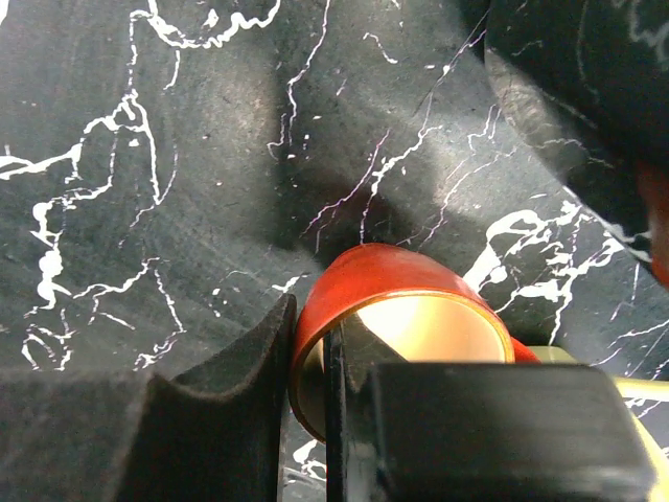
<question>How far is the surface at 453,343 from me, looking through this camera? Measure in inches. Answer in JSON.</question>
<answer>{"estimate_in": 5.3}</answer>
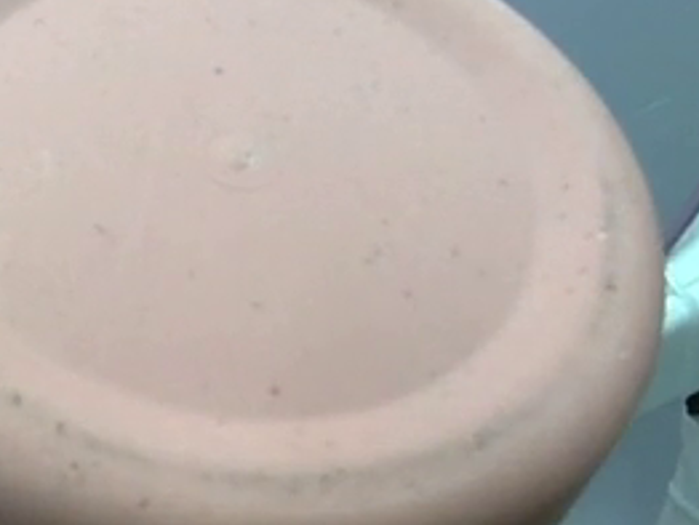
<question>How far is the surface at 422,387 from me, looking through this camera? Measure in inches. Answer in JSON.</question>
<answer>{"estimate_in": 2.6}</answer>
